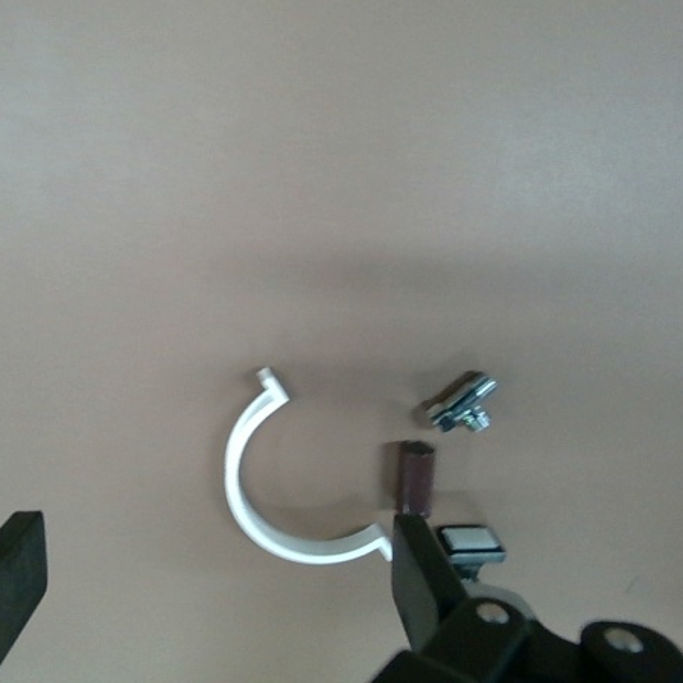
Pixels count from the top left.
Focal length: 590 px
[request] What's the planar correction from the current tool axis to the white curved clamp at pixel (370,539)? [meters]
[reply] The sideways and vertical offset from the gripper's axis to the white curved clamp at pixel (370,539) is 0.108 m to the right and 0.152 m down.
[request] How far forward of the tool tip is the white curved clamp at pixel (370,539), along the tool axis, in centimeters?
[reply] That'd be 32.9 cm.
